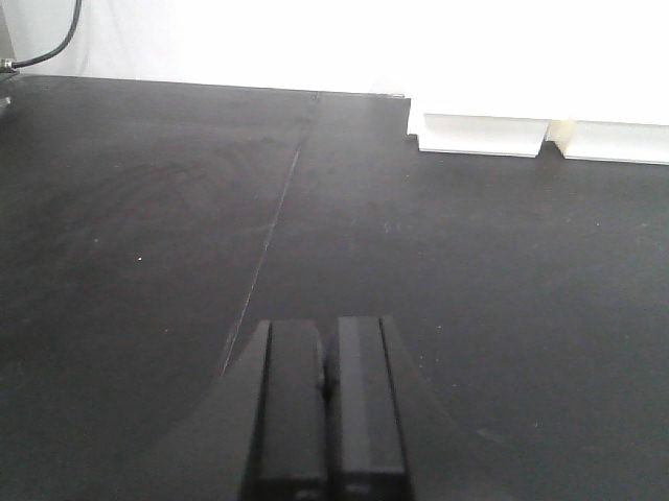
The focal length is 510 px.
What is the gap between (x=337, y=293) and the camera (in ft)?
1.210

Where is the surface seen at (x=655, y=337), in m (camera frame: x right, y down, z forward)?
(0.221, 0.073, 0.345)

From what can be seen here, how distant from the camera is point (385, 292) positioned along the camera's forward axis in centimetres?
37.2

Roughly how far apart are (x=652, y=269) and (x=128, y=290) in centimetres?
39.8

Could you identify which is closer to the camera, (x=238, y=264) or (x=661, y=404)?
(x=661, y=404)

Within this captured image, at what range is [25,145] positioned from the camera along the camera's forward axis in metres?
0.571

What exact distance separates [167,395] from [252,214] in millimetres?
200

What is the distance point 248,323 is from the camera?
341 millimetres

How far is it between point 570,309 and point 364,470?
0.338 meters

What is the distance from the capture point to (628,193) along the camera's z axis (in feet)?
1.675

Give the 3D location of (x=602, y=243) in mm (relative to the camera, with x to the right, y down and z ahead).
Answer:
(234, 13, 436)

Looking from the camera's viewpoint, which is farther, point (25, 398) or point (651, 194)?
point (651, 194)

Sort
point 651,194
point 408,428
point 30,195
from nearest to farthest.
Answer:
1. point 408,428
2. point 30,195
3. point 651,194

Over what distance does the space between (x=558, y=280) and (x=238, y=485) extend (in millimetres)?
379

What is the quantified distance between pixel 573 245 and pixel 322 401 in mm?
402

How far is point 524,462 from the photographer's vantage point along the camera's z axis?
26.4cm

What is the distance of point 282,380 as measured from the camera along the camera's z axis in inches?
3.62

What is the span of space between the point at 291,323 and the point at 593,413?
0.254m

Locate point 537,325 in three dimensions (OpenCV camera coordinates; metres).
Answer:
(0.144, 0.066, 0.349)

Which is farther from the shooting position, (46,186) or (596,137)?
(596,137)

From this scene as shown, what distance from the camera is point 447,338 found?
13.21 inches

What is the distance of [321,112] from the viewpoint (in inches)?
27.15

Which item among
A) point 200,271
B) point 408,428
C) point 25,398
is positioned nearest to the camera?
point 408,428
